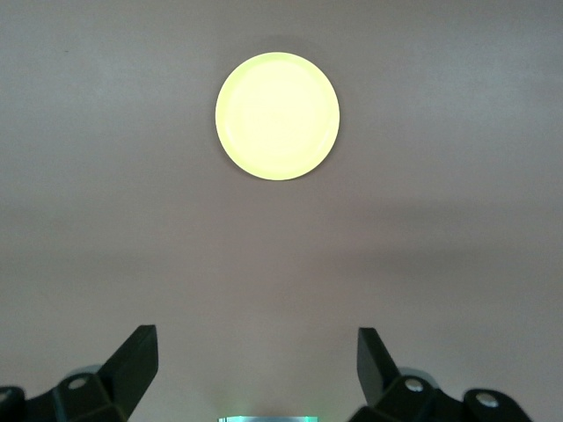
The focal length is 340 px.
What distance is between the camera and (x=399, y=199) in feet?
1.81

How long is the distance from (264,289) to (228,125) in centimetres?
27.7

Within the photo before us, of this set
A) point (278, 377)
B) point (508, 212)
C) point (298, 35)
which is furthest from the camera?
point (278, 377)

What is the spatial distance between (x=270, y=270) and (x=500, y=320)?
422mm

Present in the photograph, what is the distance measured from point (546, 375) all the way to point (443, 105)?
537 millimetres

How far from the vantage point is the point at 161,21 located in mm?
487

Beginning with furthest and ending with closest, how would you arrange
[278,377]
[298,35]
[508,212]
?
[278,377]
[508,212]
[298,35]

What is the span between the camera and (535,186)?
55.0cm

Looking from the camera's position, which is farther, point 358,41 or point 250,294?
point 250,294

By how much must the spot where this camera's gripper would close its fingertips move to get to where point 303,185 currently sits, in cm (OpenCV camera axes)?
(4.3, -10.2, 38.1)

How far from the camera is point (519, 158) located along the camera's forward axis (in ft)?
1.77

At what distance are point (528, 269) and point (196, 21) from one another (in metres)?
0.67

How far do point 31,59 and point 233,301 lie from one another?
483 mm

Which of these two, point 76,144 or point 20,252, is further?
point 20,252

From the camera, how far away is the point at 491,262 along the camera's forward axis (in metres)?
0.58

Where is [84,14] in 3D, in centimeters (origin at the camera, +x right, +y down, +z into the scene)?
(-28.5, -28.4, 48.3)

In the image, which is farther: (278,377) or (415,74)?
(278,377)

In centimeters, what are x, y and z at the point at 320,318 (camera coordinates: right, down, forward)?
(6.5, 18.7, 59.6)

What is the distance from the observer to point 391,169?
54.0 cm

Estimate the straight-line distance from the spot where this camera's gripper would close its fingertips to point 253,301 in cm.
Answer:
43.6

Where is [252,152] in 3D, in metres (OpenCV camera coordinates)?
(-0.049, -0.092, 0.524)

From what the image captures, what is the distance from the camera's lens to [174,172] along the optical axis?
1.759ft

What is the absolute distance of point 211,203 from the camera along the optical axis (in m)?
0.55

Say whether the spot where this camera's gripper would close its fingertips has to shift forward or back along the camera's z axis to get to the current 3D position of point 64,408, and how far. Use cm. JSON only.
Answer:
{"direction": "back", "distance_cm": 6.8}

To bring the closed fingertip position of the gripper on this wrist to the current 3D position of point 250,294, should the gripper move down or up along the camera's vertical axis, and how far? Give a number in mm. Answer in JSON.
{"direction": "down", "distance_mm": 80}

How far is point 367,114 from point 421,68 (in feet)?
0.34

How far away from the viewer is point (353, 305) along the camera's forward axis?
1.941 feet
